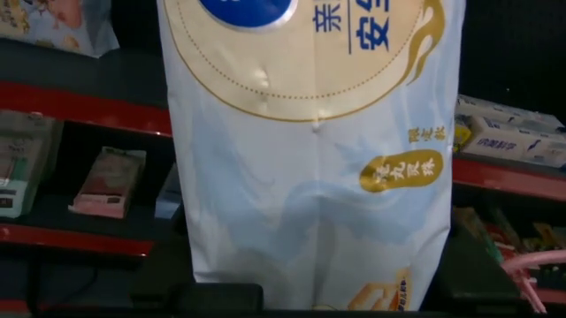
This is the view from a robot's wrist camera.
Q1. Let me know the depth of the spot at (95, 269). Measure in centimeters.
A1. Estimated at 95.0 cm.

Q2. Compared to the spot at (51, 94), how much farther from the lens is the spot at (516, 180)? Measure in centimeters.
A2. The gap is 8.8 cm.

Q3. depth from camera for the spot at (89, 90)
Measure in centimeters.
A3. I'd estimate 40.1 cm.

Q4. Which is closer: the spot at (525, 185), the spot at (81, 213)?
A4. The spot at (525, 185) is closer.

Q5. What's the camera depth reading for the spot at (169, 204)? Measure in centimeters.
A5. Close to 72.8 cm.

